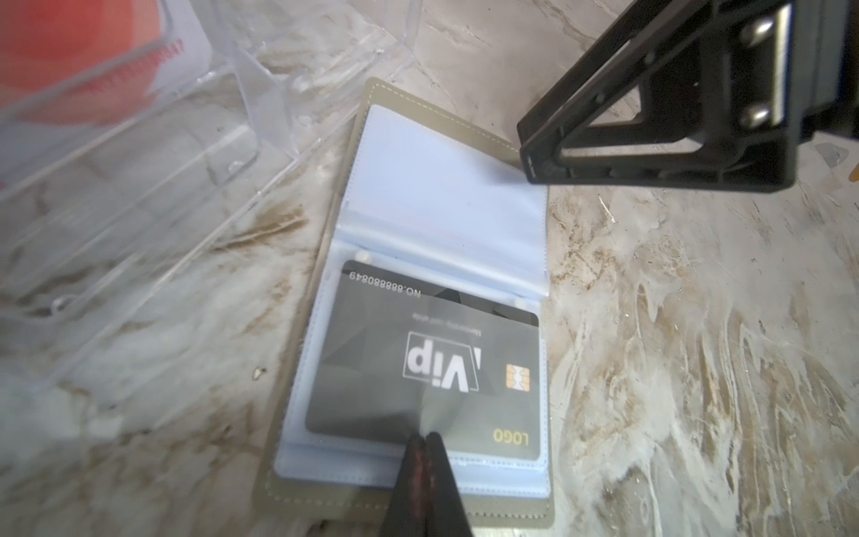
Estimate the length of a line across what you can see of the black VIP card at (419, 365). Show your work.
Actual span ≈ 8.0 cm
Edge pixels: (323, 344), (539, 393)
Span in the image = √((539 − 323)² + (393 − 344)²) = 221 px
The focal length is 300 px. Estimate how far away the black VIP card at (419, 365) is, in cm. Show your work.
Depth = focal length × actual span / span in the image = 300 × 8.0 / 221 = 10.9 cm
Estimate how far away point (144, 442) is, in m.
0.080
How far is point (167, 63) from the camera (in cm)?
8.1
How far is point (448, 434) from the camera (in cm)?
9.8
